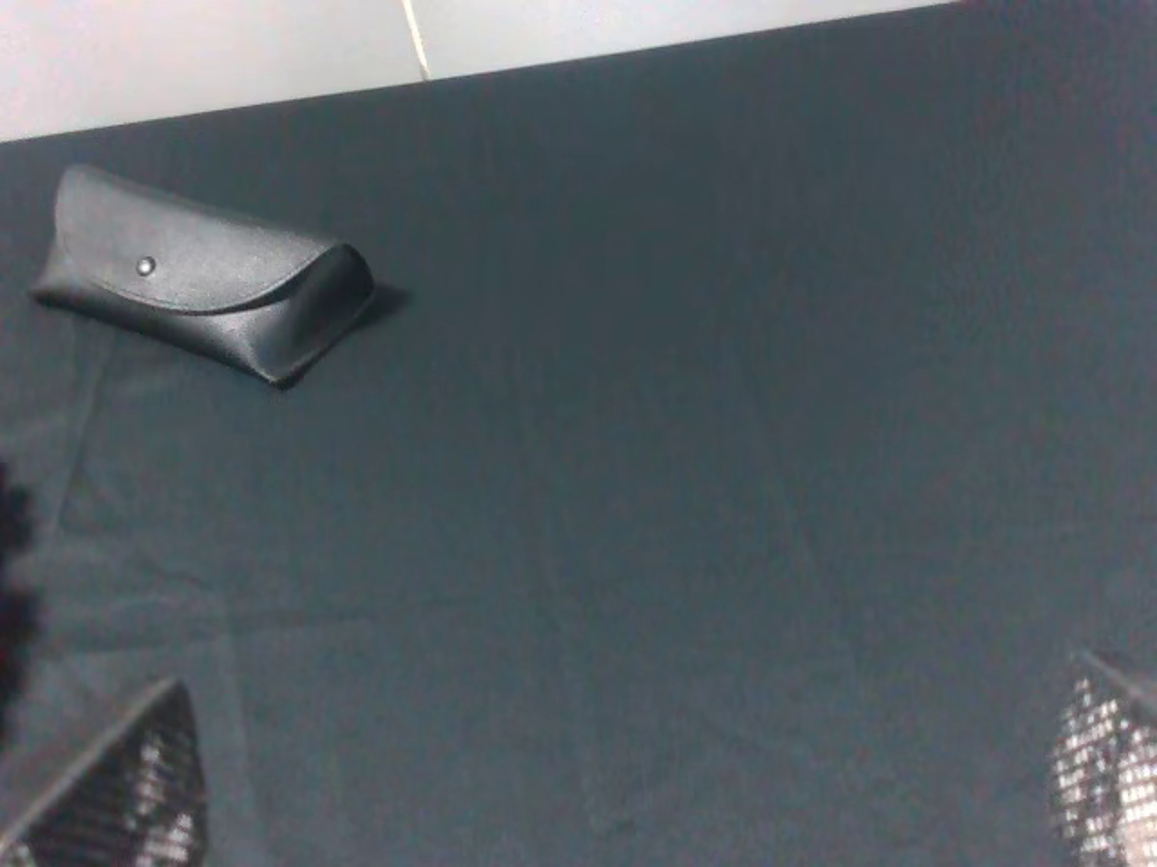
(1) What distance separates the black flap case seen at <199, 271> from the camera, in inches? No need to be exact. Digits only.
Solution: 19
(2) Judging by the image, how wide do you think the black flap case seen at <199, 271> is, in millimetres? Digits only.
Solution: 63
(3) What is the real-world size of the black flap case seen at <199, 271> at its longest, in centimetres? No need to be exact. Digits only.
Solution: 15
